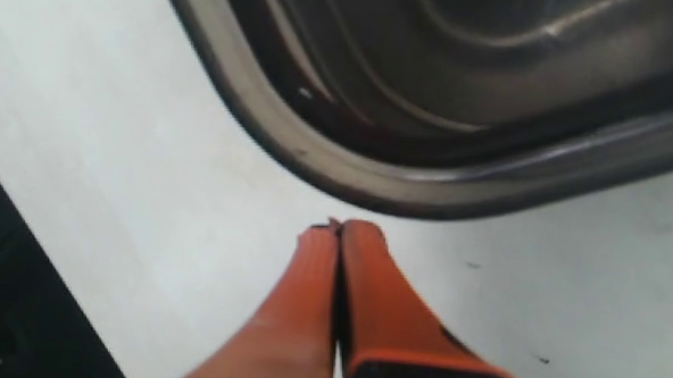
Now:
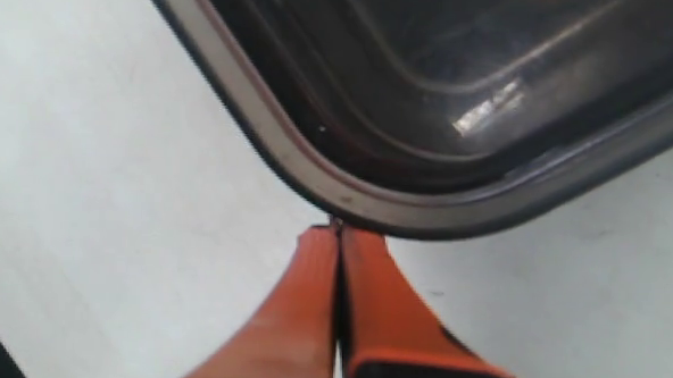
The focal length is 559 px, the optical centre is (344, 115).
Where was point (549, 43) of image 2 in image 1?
[632, 1]
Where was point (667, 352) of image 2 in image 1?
out of view
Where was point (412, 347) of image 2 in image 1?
on the gripper
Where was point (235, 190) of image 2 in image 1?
hidden
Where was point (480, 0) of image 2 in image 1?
out of view
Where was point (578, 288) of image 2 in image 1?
[630, 279]
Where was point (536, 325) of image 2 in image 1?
[577, 310]
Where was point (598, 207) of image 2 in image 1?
[667, 194]
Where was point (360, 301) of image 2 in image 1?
on the gripper
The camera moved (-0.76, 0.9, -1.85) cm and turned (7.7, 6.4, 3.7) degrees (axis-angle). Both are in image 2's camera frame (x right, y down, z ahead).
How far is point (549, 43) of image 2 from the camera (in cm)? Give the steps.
In image 1: (632, 1)
Lens distortion: small
Corrected for the turn = (632, 1) rotated by (-7.7, -6.4, -3.7) degrees = (547, 66)
Shift in y = 66 − 43 = 23 px
Pixels from centre = 66 − 115 = -49 px
Depth = (focal length × move down − pixels from centre × move ahead) ÷ shift = (559 × 0.9 − (-49) × (-1.85)) ÷ 23 = (503.1 − 90.65) ÷ 23 = 412.45 ÷ 23 = 17.9 cm
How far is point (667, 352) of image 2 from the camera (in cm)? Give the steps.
In image 1: out of view, so can't triangulate
Estimated depth ≈ 18.9 cm
